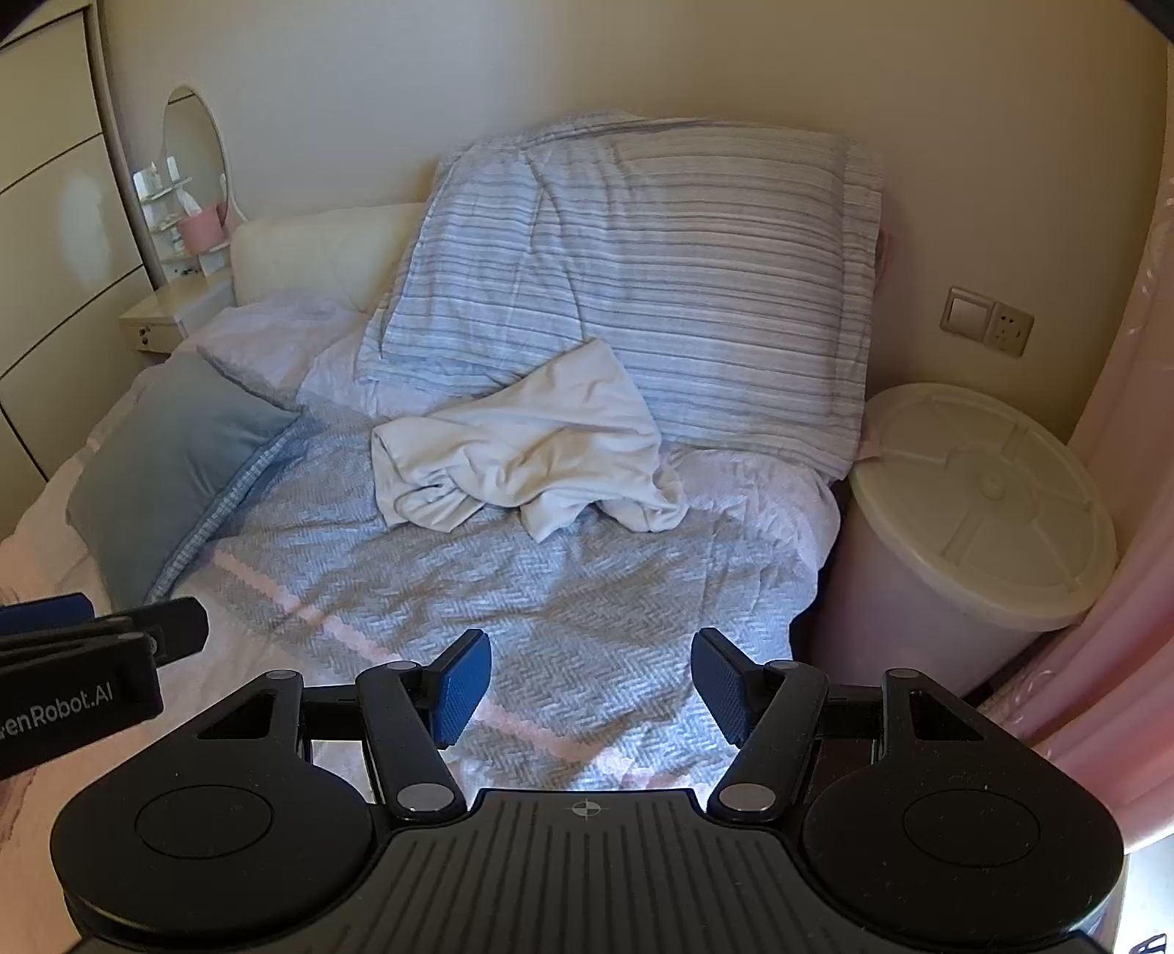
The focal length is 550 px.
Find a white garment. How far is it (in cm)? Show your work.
Location: (569, 439)
Endpoints: (412, 522), (655, 425)
Span in the image = √((655 - 412)² + (522 - 425)²) = 262 px
True span ≈ 34.2 cm
Distance = focal length · true span / span in the image = 550 · 34.2 / 262 = 71.8 cm
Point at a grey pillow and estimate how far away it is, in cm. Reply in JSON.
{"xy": [177, 465], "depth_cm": 64.8}
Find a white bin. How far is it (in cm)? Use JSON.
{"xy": [976, 544], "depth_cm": 58.6}
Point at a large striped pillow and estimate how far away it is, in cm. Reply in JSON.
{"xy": [715, 249], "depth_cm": 64.5}
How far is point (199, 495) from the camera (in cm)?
66.1
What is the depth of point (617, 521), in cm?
64.3
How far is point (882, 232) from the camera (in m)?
0.725
